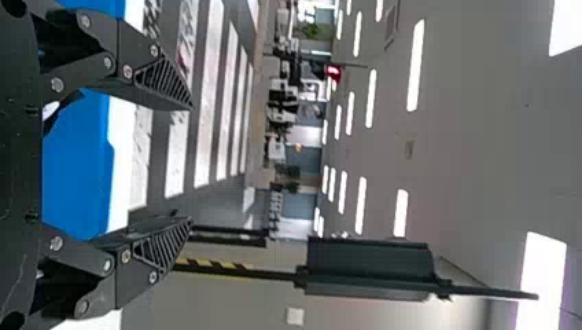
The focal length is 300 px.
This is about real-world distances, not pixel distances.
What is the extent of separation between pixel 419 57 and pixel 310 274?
3.63 metres

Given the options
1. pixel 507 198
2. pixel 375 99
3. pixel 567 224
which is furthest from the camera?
pixel 375 99

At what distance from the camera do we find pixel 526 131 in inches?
82.35

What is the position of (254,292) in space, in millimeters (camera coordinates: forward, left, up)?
(2256, 283, -982)

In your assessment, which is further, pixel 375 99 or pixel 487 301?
pixel 375 99

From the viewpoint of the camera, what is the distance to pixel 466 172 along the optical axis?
109.14 inches

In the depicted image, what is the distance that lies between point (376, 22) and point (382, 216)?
13.741ft

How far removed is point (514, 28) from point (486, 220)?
1.54 meters

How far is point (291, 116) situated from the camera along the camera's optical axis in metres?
8.87

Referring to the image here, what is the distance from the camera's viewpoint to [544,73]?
1.99 meters

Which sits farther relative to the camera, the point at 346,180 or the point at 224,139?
the point at 346,180

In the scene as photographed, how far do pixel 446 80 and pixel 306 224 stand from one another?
8934 millimetres

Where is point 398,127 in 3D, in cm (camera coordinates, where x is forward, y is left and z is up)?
(460.4, -166.0, 56.1)

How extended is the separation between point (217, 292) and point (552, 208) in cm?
233.8

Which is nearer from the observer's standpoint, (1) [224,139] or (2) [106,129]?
(2) [106,129]

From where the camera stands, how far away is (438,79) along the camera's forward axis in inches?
136.87

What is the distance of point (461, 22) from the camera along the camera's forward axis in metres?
3.07

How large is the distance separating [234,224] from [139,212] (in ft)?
11.83

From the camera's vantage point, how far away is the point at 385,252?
5.395ft

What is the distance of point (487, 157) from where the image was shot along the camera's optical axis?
97.87 inches

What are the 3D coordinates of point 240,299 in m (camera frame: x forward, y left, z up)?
(2.254, 0.388, -1.034)

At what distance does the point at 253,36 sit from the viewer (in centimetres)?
623.1

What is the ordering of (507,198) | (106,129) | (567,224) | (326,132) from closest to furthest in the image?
(106,129) → (567,224) → (507,198) → (326,132)
